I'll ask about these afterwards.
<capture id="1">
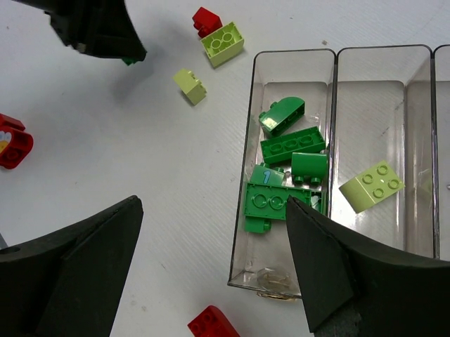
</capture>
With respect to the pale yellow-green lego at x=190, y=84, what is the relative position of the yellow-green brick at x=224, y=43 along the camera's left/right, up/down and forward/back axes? right: 0.040m / up: 0.056m / forward: 0.016m
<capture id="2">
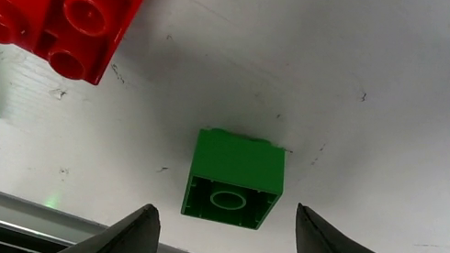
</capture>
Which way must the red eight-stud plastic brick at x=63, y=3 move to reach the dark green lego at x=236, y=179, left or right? right
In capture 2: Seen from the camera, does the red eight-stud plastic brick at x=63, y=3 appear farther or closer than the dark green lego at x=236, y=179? closer
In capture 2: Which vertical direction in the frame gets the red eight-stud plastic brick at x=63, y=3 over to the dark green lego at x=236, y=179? down
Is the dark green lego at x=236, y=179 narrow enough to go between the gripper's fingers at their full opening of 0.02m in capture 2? no
